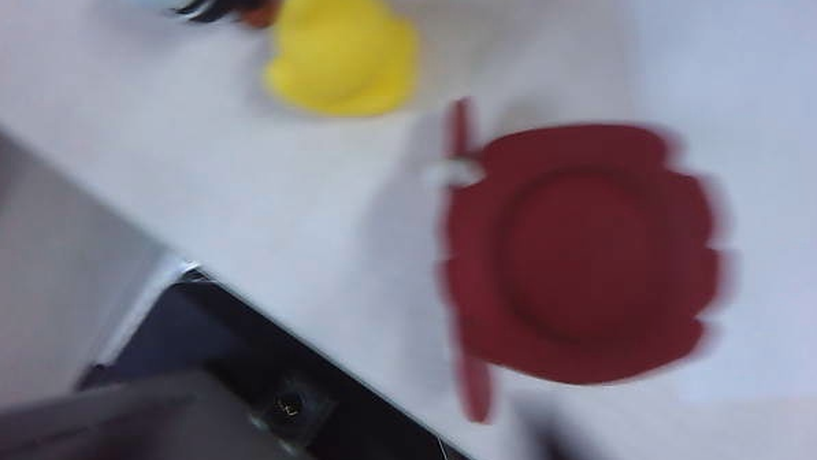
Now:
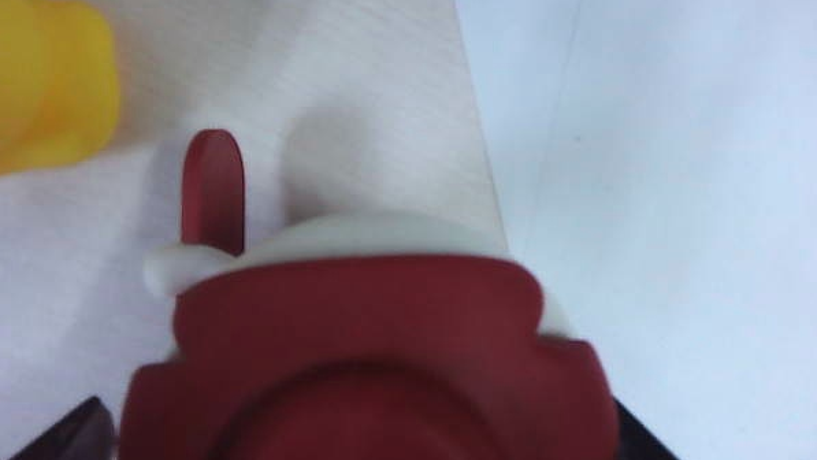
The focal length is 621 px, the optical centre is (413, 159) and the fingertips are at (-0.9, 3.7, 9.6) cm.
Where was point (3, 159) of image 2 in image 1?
[342, 102]
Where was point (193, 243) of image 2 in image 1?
[452, 157]
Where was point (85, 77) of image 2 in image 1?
[401, 58]
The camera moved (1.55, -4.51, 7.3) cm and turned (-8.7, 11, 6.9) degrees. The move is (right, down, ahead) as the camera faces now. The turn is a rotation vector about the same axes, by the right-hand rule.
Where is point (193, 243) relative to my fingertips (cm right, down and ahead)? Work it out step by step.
Match in image 1: (452, 157)
Lens distortion: small
With the camera's turn undone = (452, 157) rotated by (8.7, -11, -6.9) degrees = (326, 64)
Parallax in y = 64 - 243 = -179 px
Pixels from centre = 64 - 159 = -95 px
Depth = (focal length * move down - pixels from centre * move ahead) / parallax = (621 * (-4.51) - (-95) * 7.3) / (-179) = (-2800.71 - (-693.5)) / (-179) = -2107.21 / (-179) = 11.8 cm
Right of the camera = (x - centre x) * depth / focal length = (193 - 413) * 11.8 / 621 = -4.2 cm
Down from the camera = (y - centre y) * depth / focal length = (243 - 159) * 11.8 / 621 = 1.6 cm
Offset = (right, down, depth) - fingertips = (-4.2, 1.6, 11.8) - (-0.9, 3.7, 9.6) = (-3.3, -2.1, 2.2) cm
Between the fingers? no
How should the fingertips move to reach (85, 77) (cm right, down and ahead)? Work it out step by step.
Match in image 1: (401, 58)
Lens distortion: small
With the camera's turn undone = (401, 58) rotated by (8.7, -11, -6.9) degrees = (258, -36)
Parallax in x = 258 - 85 = 173 px
Pixels from centre = 258 - 413 = -155 px
Depth = (focal length * move right - pixels from centre * move ahead) / parallax = (621 * 1.55 - (-155) * 7.3) / 173 = (962.55 - (-1131.5)) / 173 = 2094.05 / 173 = 12.1 cm
Right of the camera = (x - centre x) * depth / focal length = (85 - 413) * 12.1 / 621 = -6.4 cm
Down from the camera = (y - centre y) * depth / focal length = (77 - 159) * 12.1 / 621 = -1.6 cm
Offset = (right, down, depth) - fingertips = (-6.4, -1.6, 12.1) - (-0.9, 3.7, 9.6) = (-5.5, -5.3, 2.5) cm
Between the fingers? no
